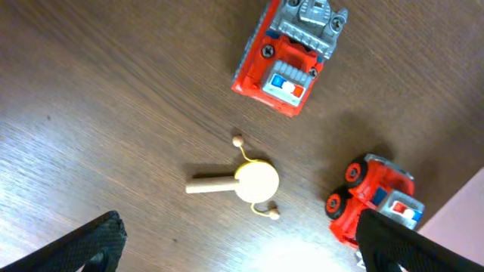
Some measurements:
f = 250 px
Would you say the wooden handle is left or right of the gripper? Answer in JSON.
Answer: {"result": "left"}
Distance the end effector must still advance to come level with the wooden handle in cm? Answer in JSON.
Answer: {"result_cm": 14.7}
